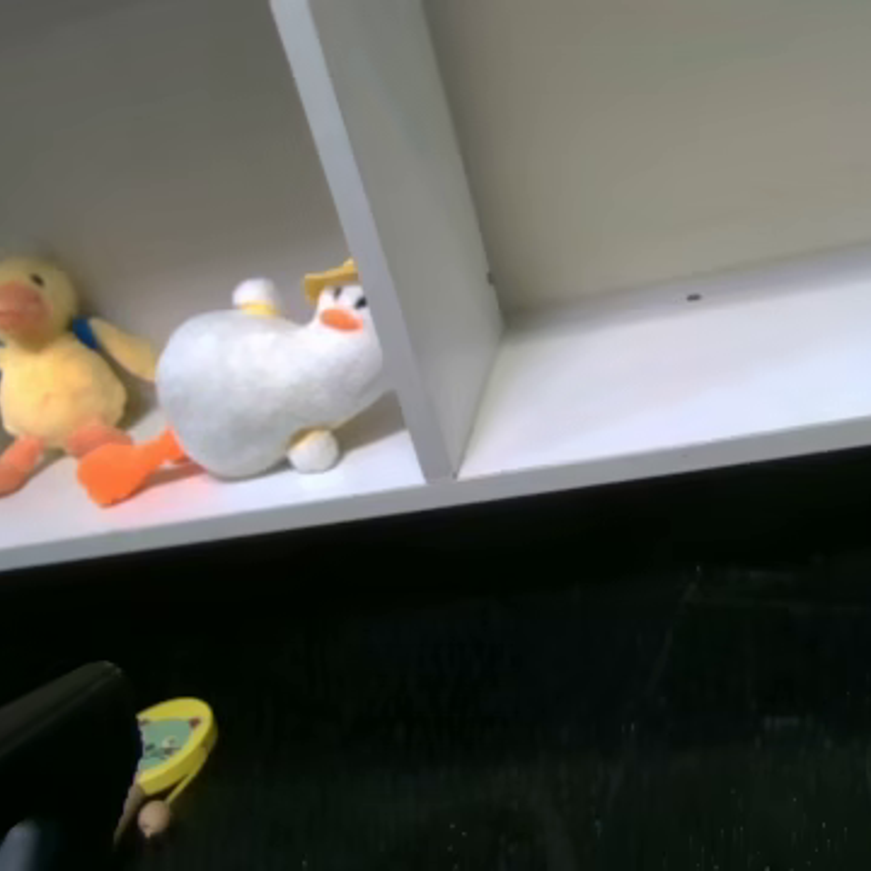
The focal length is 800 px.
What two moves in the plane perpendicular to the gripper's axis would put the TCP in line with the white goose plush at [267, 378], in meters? To line the gripper up with the white goose plush at [267, 378] in its own frame, it should move 0.111 meters to the left and 0.063 meters down.
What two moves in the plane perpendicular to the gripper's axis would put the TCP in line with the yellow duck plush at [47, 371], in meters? The in-plane displacement from the gripper axis to the yellow duck plush at [47, 371] amounts to 0.266 meters to the left and 0.099 meters down.
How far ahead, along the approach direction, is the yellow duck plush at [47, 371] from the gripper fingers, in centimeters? About 32.6 centimeters.
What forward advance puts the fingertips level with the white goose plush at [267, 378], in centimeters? I'd say 23.8 centimeters.
